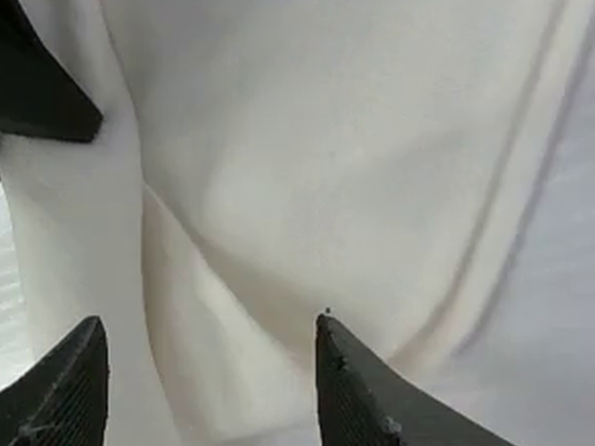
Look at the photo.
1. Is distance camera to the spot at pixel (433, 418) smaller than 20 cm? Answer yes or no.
yes
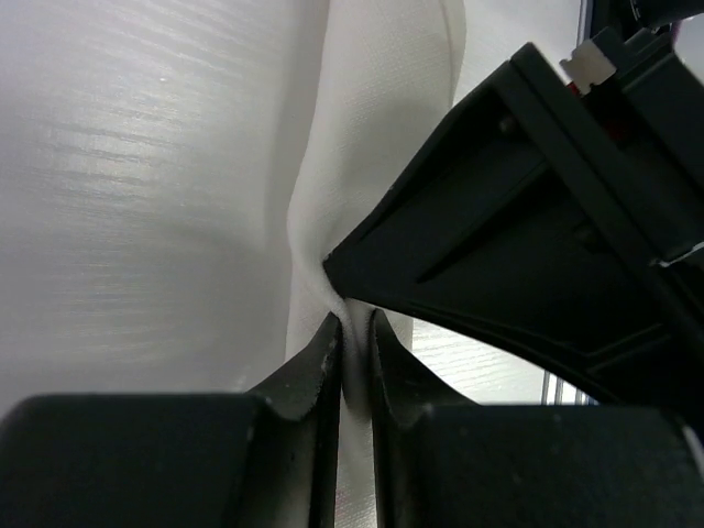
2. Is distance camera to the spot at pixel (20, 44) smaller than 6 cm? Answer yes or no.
no
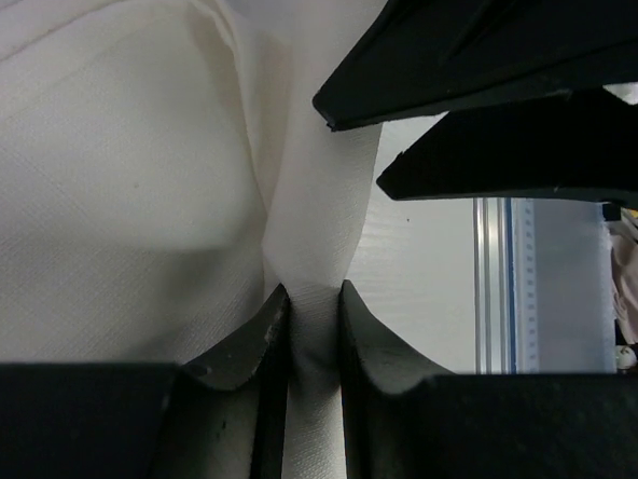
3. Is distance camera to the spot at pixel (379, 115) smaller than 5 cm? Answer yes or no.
no
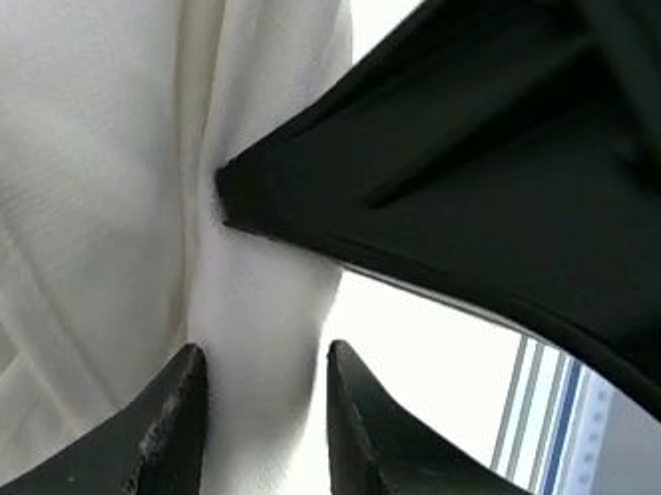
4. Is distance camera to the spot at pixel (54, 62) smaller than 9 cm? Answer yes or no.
no
